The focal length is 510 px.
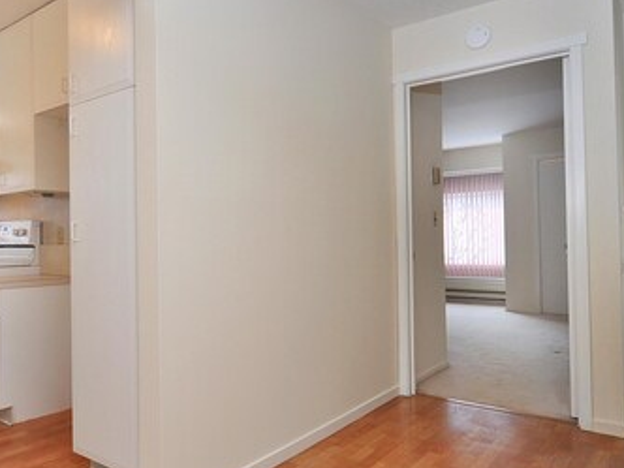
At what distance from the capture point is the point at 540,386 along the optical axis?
3948 millimetres

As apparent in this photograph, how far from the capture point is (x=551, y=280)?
766 cm

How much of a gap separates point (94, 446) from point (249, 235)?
115 cm

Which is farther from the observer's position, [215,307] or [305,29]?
[305,29]

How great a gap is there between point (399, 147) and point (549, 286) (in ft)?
16.2

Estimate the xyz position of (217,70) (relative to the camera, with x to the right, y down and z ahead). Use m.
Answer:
(-0.42, -0.70, 2.12)

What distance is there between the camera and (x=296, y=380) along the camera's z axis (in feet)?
8.55

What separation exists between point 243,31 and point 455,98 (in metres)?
3.85

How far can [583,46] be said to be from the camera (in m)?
3.10

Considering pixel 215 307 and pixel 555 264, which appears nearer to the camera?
pixel 215 307

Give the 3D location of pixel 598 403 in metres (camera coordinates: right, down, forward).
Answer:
(1.50, 0.91, 3.10)

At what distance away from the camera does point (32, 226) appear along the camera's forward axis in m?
3.42

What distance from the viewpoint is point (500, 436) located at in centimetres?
296

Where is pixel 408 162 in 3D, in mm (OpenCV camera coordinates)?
(621, -492, 3646)

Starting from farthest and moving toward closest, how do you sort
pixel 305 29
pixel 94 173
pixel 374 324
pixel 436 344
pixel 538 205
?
pixel 538 205, pixel 436 344, pixel 374 324, pixel 305 29, pixel 94 173

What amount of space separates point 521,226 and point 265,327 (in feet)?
20.5

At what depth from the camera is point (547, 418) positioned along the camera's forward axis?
3.28m

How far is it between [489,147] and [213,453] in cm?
778

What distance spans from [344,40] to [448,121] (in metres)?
4.00

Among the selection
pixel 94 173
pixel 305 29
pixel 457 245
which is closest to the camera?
pixel 94 173

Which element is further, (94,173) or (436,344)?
(436,344)

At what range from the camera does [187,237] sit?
1.97 metres

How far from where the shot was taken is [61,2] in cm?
283
